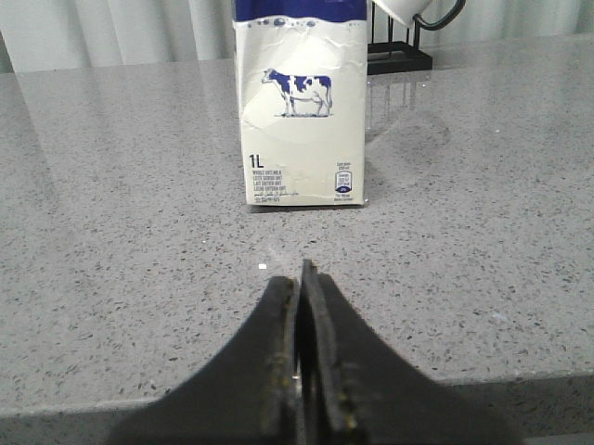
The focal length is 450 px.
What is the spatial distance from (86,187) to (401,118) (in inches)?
11.06

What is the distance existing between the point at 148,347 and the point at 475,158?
0.264 meters

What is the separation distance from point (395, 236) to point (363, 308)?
6.2cm

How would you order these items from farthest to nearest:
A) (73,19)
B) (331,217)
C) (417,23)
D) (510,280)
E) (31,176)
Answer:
(73,19)
(417,23)
(31,176)
(331,217)
(510,280)

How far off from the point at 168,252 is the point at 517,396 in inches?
7.22

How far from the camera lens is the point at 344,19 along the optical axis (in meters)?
0.234

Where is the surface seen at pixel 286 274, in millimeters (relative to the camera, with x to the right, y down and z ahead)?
(-6, 38, 235)

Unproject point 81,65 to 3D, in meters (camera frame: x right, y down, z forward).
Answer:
(-0.357, -0.225, 0.757)

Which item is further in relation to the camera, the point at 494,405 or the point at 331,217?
the point at 331,217

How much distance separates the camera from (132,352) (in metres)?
0.195

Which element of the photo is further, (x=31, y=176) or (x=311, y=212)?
(x=31, y=176)

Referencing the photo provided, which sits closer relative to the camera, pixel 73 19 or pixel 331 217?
pixel 331 217

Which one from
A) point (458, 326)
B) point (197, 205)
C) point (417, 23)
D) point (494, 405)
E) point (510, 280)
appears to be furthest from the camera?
point (417, 23)

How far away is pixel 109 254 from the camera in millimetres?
262

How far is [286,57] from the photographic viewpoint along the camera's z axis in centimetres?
24.6

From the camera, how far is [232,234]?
10.70 inches

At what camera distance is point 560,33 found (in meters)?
0.772

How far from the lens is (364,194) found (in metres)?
0.304

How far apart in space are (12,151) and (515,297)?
428mm

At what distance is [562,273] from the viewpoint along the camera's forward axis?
22.1 cm

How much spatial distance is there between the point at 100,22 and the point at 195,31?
15.2cm

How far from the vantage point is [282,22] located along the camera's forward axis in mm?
239

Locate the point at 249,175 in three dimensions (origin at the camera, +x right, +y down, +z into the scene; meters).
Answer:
(-0.030, -0.016, 0.276)
